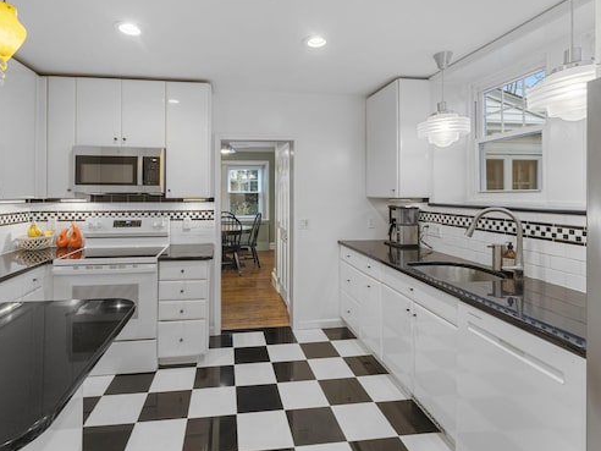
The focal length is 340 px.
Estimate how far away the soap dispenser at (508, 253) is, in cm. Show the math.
Endpoints: (508, 241), (506, 268)
Real span ≈ 16.5 cm
Apparent span = √((508 − 506)² + (268 − 241)²) = 27 px
Distance from the camera = focal length × real span / apparent span = 340 × 16.5 / 27 = 207.8 cm
